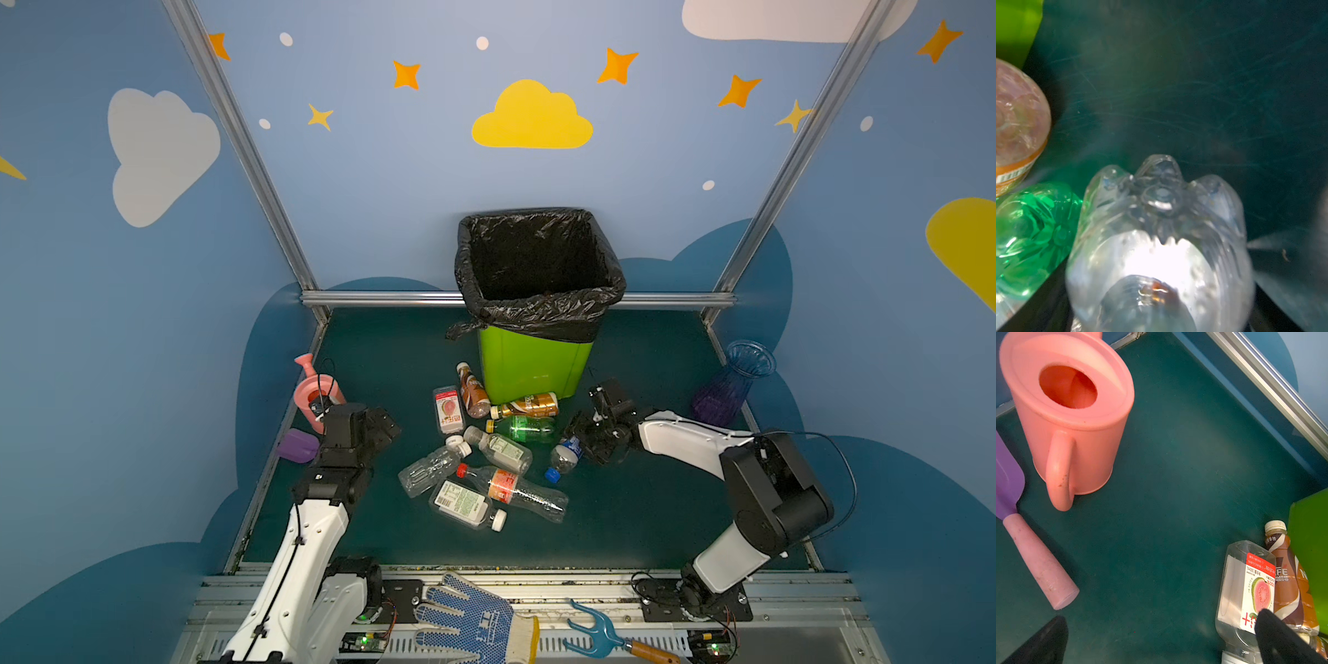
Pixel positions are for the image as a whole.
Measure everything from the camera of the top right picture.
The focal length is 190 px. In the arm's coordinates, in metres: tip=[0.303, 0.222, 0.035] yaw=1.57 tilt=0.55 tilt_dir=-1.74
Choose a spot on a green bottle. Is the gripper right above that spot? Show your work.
Green bottle: at (1018, 241)
Spot straight below the gripper: (1158, 229)
Error right in the image ~ -0.057 m
Error up in the image ~ 0.005 m (measured parallel to the ground, though from here the point appears below the landing spot)
Image right, in the arm's axes = (cos(yaw), sin(yaw)) = (cos(1.57), sin(1.57)) = (0.001, 1.000)
Image up, in the arm's axes = (-sin(yaw), cos(yaw)) = (-1.000, 0.001)
Move = error right * image right + error up * image up = -0.057 * (0.001, 1.000) + 0.005 * (-1.000, 0.001) = (-0.005, -0.057) m
New position = tip + move = (0.303, 0.222) + (-0.005, -0.057) = (0.298, 0.165) m
Length of the move = sqrt((-0.005)**2 + (-0.057)**2) = 0.057 m
Lined up (within 0.02 m)? 0.057 >= 0.02, so no
